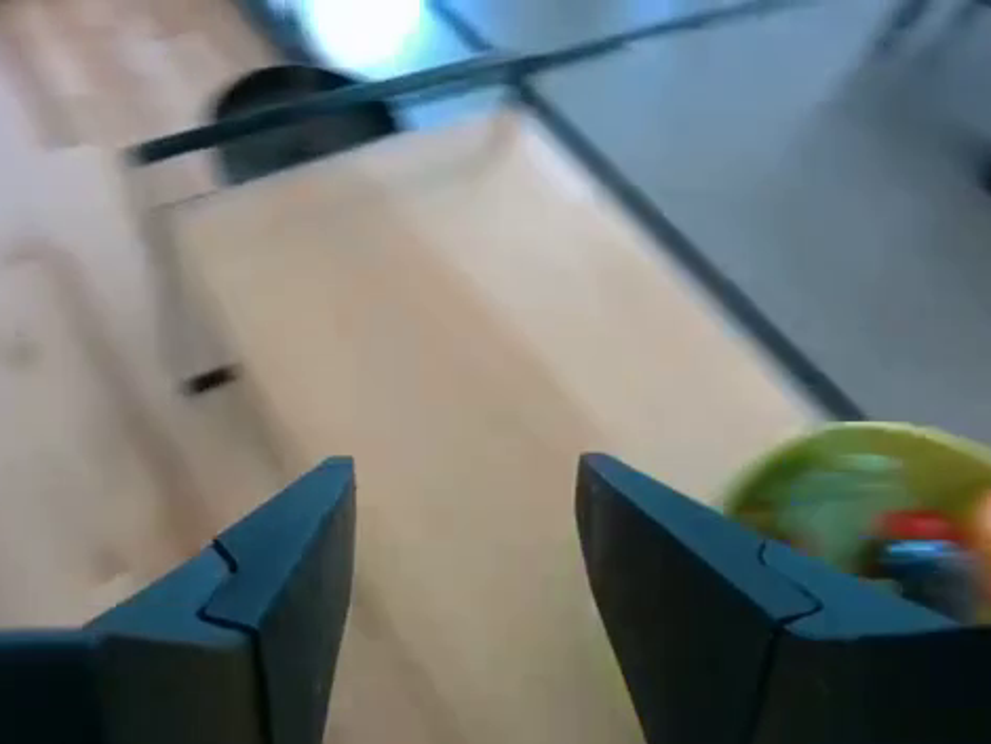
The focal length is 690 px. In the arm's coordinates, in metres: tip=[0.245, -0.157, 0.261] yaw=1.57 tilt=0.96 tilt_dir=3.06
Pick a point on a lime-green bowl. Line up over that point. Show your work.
Lime-green bowl: at (951, 464)
Where the gripper would land: (407, 660)
Offset right in the image ≈ 0.153 m
Offset up in the image ≈ 0.042 m
Image right, in the arm's axes = (cos(yaw), sin(yaw)) = (cos(1.57), sin(1.57)) = (0.001, 1.000)
Image up, in the arm's axes = (-sin(yaw), cos(yaw)) = (-1.000, 0.001)
Move = offset right × image right + offset up × image up = 0.153 × (0.001, 1.000) + 0.042 × (-1.000, 0.001) = (-0.042, 0.153) m
Goal = tip + move = (0.245, -0.157) + (-0.042, 0.153) = (0.203, -0.004) m
Length of the move = √((-0.042)² + 0.153²) = 0.159 m
Lined up before moving (within 0.02 m)? 0.159 ≥ 0.02, so no
